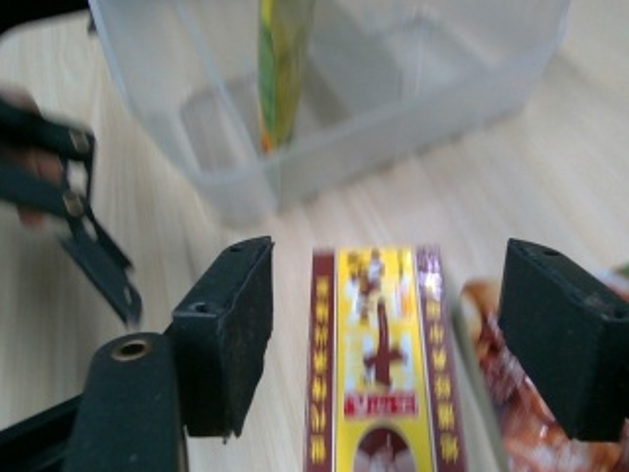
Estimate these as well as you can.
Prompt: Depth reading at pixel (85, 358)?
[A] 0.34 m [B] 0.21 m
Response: [B] 0.21 m

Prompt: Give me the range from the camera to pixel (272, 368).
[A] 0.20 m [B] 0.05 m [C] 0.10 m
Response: [A] 0.20 m

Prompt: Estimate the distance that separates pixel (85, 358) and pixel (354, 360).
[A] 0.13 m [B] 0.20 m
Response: [A] 0.13 m

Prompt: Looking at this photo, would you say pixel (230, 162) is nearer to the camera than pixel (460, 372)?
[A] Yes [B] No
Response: [B] No

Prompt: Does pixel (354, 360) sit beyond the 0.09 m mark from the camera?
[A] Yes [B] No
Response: [A] Yes

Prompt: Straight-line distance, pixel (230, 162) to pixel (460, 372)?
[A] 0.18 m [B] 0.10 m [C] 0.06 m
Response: [A] 0.18 m

